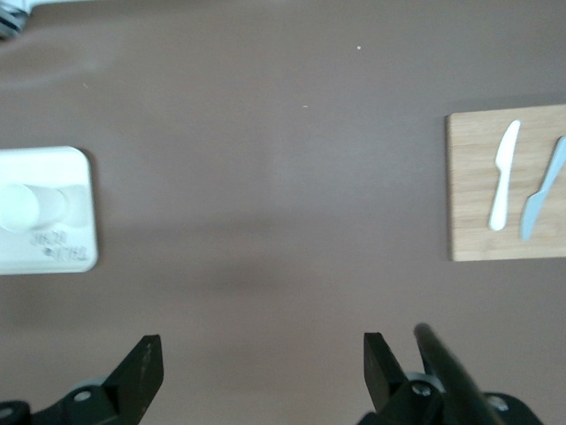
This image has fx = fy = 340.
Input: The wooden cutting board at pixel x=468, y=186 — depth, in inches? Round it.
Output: 22
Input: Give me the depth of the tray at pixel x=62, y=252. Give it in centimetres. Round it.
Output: 62
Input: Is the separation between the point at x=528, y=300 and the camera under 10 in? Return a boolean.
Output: False
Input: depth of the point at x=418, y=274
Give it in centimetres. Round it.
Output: 58
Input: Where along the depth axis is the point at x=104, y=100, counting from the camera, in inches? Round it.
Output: 23
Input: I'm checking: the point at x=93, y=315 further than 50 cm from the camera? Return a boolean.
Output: True
